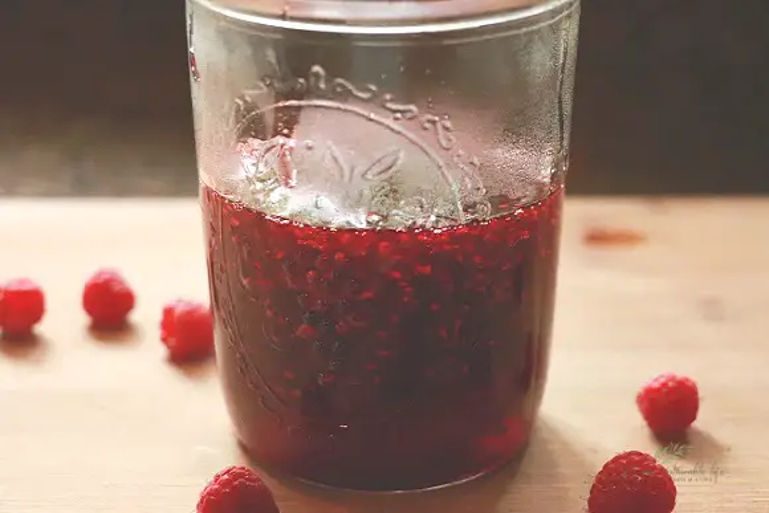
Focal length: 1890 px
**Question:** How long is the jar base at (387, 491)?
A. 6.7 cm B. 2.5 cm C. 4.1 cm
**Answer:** A

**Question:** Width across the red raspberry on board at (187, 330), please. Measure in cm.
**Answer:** 1.7 cm

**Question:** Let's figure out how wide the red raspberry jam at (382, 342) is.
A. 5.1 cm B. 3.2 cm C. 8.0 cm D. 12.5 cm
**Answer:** C

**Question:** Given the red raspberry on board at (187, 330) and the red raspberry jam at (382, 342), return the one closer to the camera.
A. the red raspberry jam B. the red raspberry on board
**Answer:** A

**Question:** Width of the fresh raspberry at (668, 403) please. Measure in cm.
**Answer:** 1.6 cm

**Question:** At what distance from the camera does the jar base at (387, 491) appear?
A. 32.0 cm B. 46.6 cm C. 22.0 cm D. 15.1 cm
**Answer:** B

